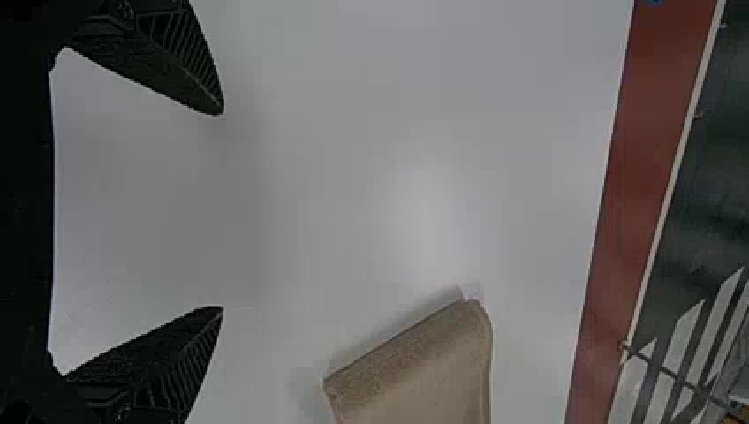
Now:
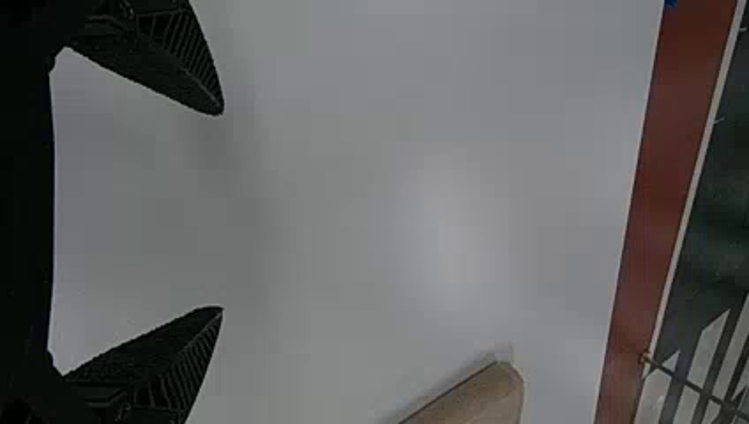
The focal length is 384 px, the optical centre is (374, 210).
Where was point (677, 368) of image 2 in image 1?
[653, 355]
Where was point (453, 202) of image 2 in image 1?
[430, 190]
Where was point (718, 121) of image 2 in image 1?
[697, 115]
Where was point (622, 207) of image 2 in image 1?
[594, 197]
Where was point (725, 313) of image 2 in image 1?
[699, 303]
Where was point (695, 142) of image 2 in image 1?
[674, 136]
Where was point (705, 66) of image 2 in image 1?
[685, 62]
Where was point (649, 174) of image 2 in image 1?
[630, 167]
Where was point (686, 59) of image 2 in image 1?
[667, 55]
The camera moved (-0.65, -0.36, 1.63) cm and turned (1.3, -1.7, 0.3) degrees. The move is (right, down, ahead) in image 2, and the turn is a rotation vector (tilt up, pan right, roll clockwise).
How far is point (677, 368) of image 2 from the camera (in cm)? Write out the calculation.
Same point in image 1: (653, 355)
Lens distortion: small
Without the rotation = (653, 355) rotated by (-1.3, 1.7, -0.3) degrees = (674, 367)
Parallax in x = 674 − 677 = -3 px, too small to triangulate
Depth by eye ≈ 342.8 cm
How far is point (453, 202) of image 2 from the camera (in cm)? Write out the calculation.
Same point in image 1: (430, 190)
Lens distortion: small
Without the rotation = (430, 190) rotated by (-1.3, 1.7, -0.3) degrees = (442, 198)
Parallax in x = 442 − 453 = -11 px
Pixels from centre = 442 − 374 = 68 px
Depth = (focal length × move right − pixels from centre × move ahead) / parallax = (384 × (-0.65) − 68 × 1.63) / (-11) = (-249.6 − 110.84) / (-11) = -360.44 / (-11) = 32.8 cm
